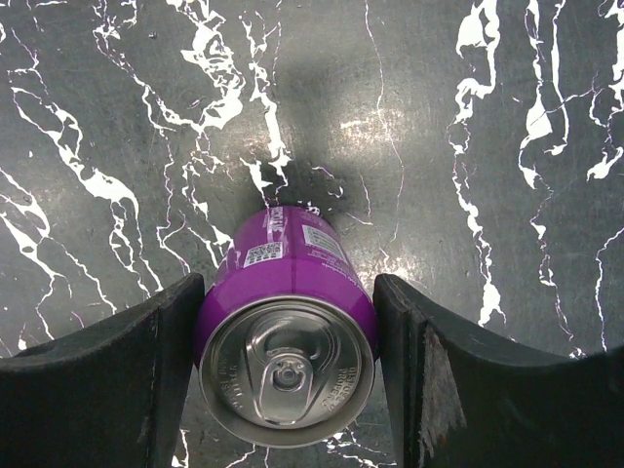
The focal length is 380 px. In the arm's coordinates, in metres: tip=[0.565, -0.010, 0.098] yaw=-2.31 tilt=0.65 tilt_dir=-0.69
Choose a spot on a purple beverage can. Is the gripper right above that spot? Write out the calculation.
Purple beverage can: pixel (287, 329)
Where the gripper would land: (291, 280)
Offset right in the picture ≈ 0.001 m
Offset up in the picture ≈ -0.002 m
Picture right, in the arm's axes = (cos(yaw), sin(yaw)) = (cos(-2.31), sin(-2.31)) = (-0.674, -0.739)
Picture up, in the arm's axes = (-sin(yaw), cos(yaw)) = (0.739, -0.674)
Move = offset right × picture right + offset up × picture up = 0.001 × (-0.674, -0.739) + (-0.002) × (0.739, -0.674) = (-0.002, 0.001) m
Goal = tip + move = (0.565, -0.010) + (-0.002, 0.001) = (0.563, -0.009) m
Distance to move = √((-0.002)² + 0.001²) = 0.002 m
Lined up (within 0.02 m)? 0.002 < 0.02, so yes
